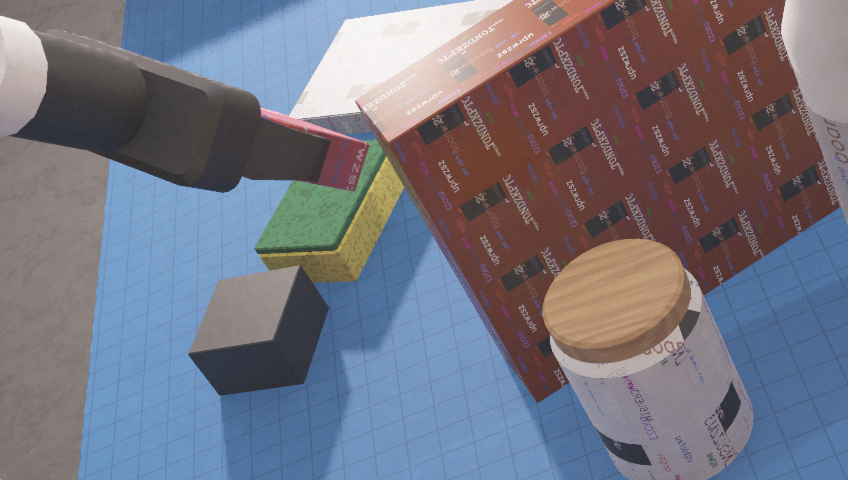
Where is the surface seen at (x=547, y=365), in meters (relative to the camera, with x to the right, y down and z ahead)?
(0.070, 0.071, 0.871)

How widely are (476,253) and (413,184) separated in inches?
2.36

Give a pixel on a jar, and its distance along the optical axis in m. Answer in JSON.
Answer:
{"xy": [648, 362], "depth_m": 0.733}

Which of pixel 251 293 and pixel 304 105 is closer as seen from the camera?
pixel 251 293

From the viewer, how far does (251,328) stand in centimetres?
97.6

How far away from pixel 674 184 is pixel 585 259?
0.308 ft

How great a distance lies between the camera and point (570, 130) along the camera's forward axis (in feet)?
2.62

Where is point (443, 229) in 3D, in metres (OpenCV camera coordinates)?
(0.010, -0.005, 0.800)

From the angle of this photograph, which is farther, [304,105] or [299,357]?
[304,105]

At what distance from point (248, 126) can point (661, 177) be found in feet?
0.80

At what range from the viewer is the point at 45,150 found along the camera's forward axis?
3142 mm

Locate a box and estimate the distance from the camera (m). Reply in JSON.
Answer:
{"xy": [259, 331], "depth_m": 0.970}

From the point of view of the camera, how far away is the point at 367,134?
1.16 m

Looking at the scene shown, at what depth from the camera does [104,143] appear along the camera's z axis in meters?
0.69

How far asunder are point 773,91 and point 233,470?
0.40 m

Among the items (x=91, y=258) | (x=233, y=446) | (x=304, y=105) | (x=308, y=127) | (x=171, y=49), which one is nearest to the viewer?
(x=308, y=127)

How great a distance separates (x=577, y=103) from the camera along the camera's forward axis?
0.79 metres

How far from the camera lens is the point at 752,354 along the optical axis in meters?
0.84

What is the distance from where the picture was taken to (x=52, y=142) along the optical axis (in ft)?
2.21
